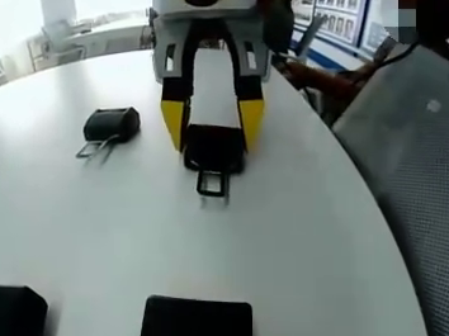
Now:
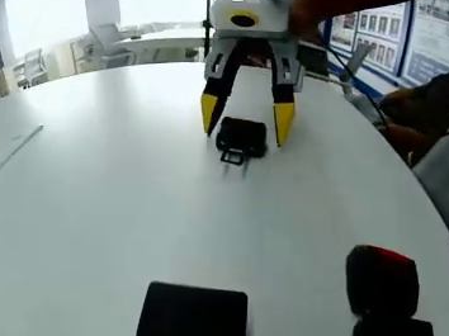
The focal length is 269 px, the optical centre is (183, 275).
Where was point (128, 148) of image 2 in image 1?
[20, 150]
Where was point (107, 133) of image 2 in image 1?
[10, 138]
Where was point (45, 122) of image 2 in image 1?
out of view
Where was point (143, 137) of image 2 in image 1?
[36, 137]
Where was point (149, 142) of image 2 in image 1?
[38, 141]
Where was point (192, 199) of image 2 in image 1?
[51, 189]
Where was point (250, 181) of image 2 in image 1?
[110, 161]
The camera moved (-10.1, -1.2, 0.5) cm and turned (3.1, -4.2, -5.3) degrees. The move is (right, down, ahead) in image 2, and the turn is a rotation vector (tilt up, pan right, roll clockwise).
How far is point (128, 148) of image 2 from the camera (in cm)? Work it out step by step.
In image 1: (20, 150)
Lens distortion: too large to triangulate
Estimated depth ≈ 27.1 cm
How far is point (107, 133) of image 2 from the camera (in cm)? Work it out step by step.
In image 1: (10, 138)
Lens distortion: too large to triangulate
Estimated depth ≈ 30.0 cm
